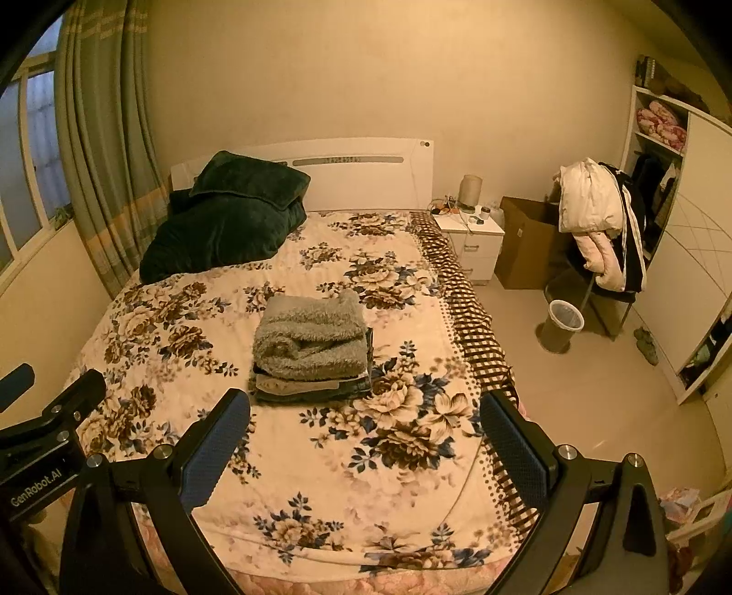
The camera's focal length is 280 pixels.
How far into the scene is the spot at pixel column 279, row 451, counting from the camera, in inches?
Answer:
Looks like 23.3 inches.
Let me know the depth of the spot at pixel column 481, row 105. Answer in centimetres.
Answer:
Looks like 130.8 centimetres.
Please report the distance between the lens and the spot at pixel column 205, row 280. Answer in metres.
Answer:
I'd say 1.098 metres.
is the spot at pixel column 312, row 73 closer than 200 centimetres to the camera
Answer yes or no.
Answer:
Yes
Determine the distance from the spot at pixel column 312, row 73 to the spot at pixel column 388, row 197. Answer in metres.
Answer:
My estimate is 0.922 metres.
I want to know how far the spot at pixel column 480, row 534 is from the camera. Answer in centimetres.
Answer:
Close to 42.9 centimetres.
